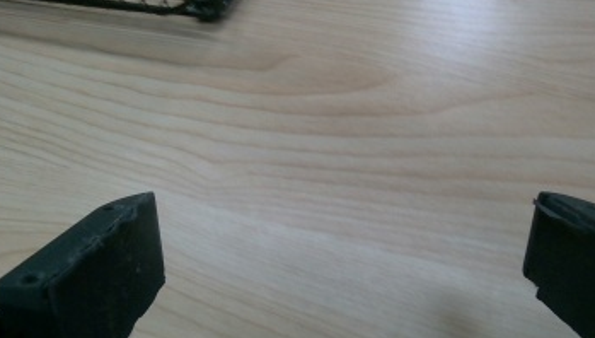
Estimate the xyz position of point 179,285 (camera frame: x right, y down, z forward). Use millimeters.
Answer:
(-41, 41, 130)

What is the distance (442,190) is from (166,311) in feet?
0.35

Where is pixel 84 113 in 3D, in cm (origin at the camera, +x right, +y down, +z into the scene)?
(-10.0, -2.6, 17.8)

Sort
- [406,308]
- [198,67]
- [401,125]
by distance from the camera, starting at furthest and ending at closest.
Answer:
[198,67], [401,125], [406,308]

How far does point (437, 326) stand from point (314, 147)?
0.263 ft

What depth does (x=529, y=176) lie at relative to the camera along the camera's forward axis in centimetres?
13.7

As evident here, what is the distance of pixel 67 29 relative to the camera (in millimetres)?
213

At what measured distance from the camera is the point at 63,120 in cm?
17.7

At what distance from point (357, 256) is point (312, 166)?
41 mm

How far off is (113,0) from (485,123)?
0.658ft

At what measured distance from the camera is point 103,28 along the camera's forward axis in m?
0.21

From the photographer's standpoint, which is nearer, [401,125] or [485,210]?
[485,210]

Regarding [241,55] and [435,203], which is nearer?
[435,203]

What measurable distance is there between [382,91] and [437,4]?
0.218 ft

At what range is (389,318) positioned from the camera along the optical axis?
117 millimetres

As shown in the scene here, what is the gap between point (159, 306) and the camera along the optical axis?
127 mm

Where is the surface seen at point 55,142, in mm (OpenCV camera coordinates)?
(-109, -12, 171)

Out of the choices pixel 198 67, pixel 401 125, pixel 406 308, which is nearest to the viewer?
pixel 406 308

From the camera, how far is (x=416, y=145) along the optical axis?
14.9 centimetres

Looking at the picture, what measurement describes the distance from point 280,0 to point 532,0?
0.13 metres

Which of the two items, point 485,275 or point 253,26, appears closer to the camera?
point 485,275

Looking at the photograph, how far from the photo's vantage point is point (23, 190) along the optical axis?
15.9 centimetres

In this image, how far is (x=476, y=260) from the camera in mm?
123
